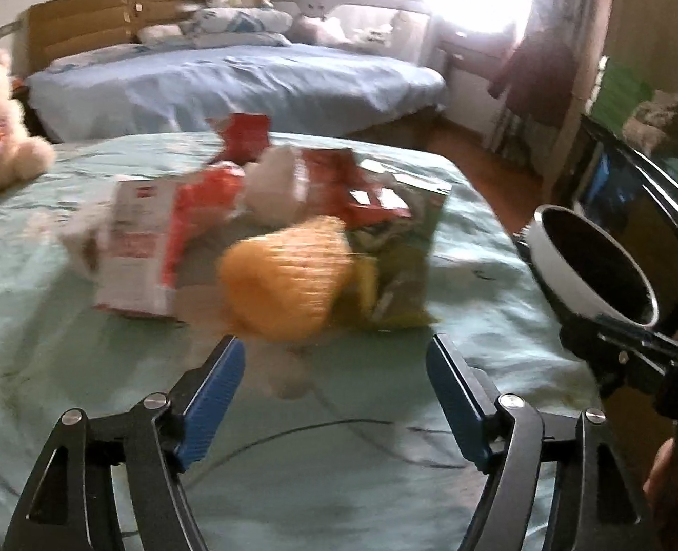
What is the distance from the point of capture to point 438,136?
2.228 metres

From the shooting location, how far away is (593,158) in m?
0.930

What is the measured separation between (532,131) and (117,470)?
2.743 meters

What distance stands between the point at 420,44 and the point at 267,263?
2.053 meters

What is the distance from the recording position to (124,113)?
1.320 ft

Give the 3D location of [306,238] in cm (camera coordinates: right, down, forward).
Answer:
(-1.9, -2.2, 18.5)

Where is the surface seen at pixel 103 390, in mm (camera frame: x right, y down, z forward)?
(-136, 69, 138)

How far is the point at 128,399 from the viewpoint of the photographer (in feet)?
0.461

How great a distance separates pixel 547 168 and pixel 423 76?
128.1cm

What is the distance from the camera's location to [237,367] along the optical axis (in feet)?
0.336

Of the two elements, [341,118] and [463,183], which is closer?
[463,183]

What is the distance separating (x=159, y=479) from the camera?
0.156 ft

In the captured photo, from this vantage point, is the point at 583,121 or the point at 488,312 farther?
the point at 583,121

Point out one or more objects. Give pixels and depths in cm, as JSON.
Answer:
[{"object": "green bedspread", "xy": [348, 510], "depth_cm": 12.4}]

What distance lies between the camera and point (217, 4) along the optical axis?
1.214 metres

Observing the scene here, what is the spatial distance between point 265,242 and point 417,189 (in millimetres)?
156

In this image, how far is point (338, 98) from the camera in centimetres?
80.9

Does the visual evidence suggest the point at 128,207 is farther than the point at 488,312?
No
